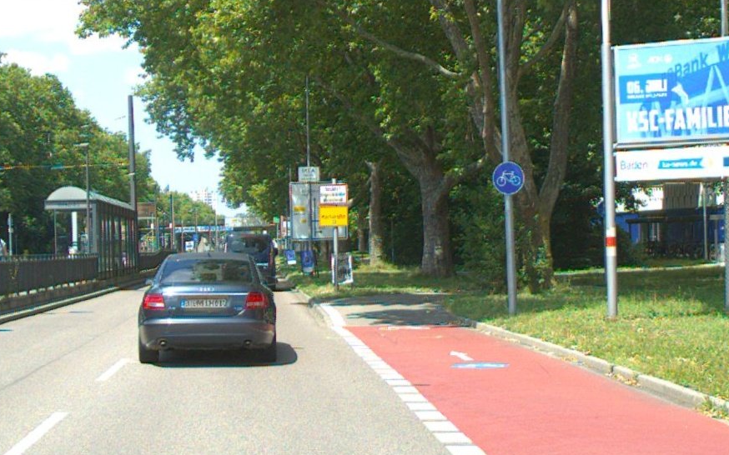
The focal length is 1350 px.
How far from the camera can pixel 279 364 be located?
17.4 metres

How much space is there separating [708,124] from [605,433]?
11725 millimetres

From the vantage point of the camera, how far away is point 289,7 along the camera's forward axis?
31.3m

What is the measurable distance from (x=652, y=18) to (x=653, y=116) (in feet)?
39.5

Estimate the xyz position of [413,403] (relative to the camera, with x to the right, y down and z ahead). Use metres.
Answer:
(0.48, 1.64, 13.09)

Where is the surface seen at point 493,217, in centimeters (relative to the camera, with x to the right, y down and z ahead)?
(309, -24, 3256)

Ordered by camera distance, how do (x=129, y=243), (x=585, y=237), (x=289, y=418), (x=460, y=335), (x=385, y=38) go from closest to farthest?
(x=289, y=418), (x=460, y=335), (x=385, y=38), (x=129, y=243), (x=585, y=237)

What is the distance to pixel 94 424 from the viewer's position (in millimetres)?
11462

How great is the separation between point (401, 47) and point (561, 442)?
27586 mm

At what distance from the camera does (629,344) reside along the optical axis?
18.0 m

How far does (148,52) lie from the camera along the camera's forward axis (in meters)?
57.0

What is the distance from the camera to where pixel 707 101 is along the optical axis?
2162 cm

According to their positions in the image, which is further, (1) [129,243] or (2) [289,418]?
(1) [129,243]

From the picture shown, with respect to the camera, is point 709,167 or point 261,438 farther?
point 709,167

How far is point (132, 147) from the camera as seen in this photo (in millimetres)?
68294

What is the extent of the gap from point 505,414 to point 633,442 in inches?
72.9

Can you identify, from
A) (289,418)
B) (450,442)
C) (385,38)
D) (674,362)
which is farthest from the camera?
(385,38)

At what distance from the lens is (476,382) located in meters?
15.0

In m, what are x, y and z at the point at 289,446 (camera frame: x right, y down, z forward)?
(-0.57, 1.59, 10.20)

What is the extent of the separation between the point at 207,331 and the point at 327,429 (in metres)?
5.63

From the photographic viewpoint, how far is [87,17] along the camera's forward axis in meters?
50.3

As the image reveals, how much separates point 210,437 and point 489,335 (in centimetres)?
1248
